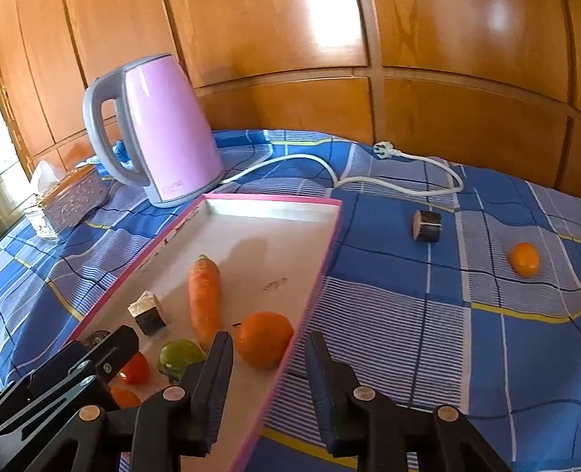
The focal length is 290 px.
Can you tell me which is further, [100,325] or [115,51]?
[115,51]

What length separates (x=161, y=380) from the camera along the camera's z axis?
0.595ft

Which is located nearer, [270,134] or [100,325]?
[100,325]

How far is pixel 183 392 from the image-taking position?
0.07 meters

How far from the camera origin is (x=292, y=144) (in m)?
0.52

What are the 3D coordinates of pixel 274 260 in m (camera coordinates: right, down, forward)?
(-0.016, 0.024, 0.284)

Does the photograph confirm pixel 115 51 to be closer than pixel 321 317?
No

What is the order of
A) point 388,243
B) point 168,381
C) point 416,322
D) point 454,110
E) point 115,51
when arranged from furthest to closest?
point 115,51 → point 454,110 → point 388,243 → point 416,322 → point 168,381

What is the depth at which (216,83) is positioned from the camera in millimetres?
513

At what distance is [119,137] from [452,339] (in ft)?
2.89

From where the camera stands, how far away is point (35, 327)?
22.1 centimetres

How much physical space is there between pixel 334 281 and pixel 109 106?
774 millimetres

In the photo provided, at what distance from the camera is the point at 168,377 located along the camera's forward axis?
166 mm

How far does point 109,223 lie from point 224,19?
0.44m

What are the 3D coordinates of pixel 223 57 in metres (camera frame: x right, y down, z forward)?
(-0.123, -0.356, 0.470)

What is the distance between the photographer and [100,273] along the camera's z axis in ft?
0.97

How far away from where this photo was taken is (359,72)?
424 millimetres

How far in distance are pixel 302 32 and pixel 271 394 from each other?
1.690 ft

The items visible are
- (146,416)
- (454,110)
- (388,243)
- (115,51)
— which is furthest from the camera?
(115,51)

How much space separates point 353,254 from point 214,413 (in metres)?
0.23

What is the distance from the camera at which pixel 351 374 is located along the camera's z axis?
0.280 feet

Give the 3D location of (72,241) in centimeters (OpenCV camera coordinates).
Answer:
(-37.7, 0.0, 39.0)

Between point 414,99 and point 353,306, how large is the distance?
0.38 meters
